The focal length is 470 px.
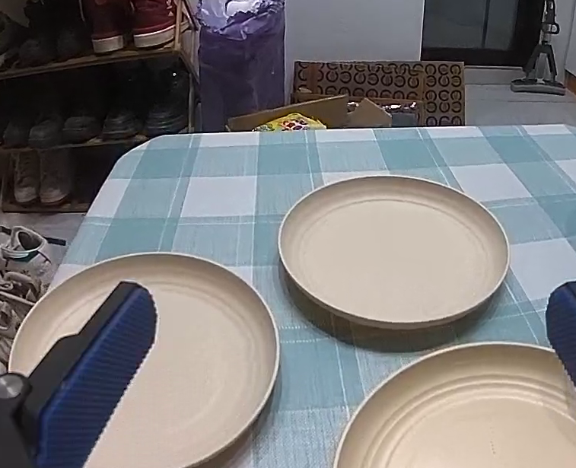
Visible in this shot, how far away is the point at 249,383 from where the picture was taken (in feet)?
1.00

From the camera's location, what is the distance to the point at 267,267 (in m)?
0.41

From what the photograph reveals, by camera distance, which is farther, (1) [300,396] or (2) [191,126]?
(2) [191,126]

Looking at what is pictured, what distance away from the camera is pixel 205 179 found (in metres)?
0.52

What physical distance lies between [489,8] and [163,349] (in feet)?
6.62

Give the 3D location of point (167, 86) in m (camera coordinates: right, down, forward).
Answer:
(-0.317, -0.366, 1.132)

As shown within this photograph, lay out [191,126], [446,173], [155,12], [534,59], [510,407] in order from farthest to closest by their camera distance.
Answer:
[534,59] → [191,126] → [155,12] → [446,173] → [510,407]

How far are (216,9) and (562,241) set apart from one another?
2.618ft

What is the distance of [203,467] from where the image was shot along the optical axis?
260mm

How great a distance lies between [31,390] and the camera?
74 mm

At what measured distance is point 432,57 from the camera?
188.6 centimetres

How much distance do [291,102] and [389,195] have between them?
86.4 cm

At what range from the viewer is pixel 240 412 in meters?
0.29

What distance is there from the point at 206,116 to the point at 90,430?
1.01 meters

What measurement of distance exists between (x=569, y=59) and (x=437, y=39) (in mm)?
678

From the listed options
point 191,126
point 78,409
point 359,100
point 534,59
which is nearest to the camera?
point 78,409

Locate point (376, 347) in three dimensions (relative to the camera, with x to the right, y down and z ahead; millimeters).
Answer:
(62, 84, 331)

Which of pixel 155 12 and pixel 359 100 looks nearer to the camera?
pixel 155 12

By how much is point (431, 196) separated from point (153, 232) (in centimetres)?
27.8

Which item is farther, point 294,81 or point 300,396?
point 294,81

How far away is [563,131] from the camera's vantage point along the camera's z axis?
59.1 cm

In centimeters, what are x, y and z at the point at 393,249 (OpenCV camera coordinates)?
(9.5, 1.5, 41.5)

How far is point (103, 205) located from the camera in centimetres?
48.7
